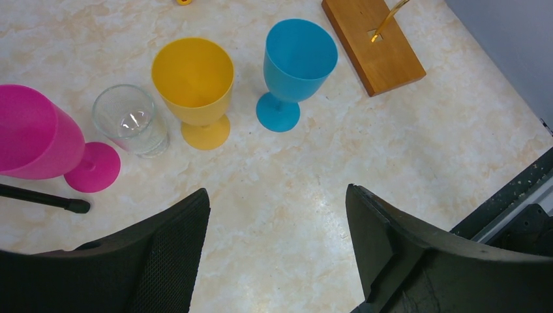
Does the blue goblet located at [300, 62] measure wider than 6 inches across? Answer yes or no. -> No
Tell me which of the pink goblet located at [45, 151] and the blue goblet located at [300, 62] sits nearer to the lens. -> The pink goblet
What's the 3D distance the yellow goblet located at [192, 68] to the pink goblet located at [45, 151]? Round it. -> 7 inches
